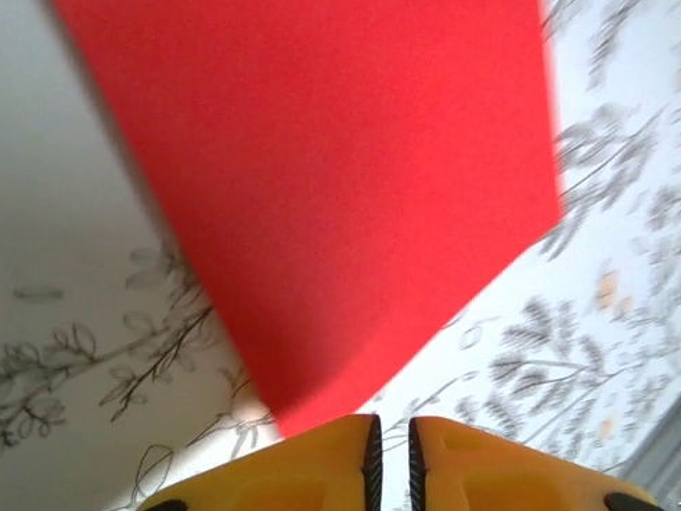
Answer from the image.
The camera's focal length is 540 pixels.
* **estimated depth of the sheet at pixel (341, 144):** 100 millimeters
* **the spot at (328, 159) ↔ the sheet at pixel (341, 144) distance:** 4 millimeters
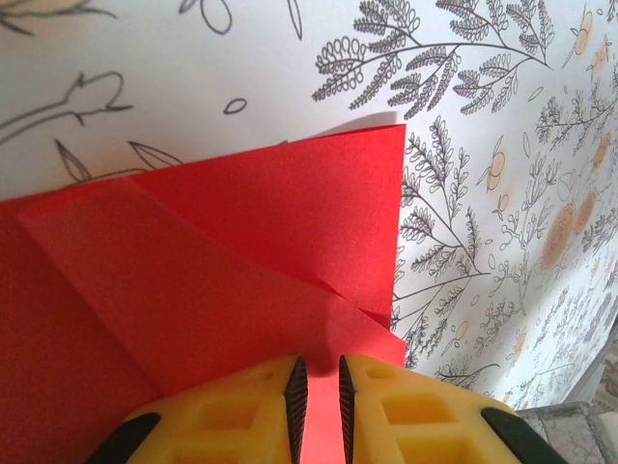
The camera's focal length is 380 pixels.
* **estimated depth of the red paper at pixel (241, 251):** 71 millimeters
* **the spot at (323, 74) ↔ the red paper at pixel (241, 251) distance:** 37 millimeters
